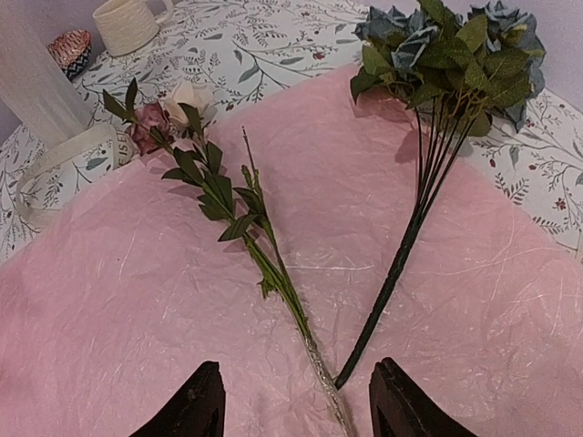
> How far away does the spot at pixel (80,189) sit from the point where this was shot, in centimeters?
29.5 cm
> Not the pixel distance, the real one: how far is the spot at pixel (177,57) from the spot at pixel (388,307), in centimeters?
41.8 cm
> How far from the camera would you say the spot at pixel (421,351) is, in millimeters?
187 mm
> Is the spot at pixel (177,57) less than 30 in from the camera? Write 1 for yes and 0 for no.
1
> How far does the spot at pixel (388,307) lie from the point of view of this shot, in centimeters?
20.4 cm
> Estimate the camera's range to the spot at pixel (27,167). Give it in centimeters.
33.1 cm
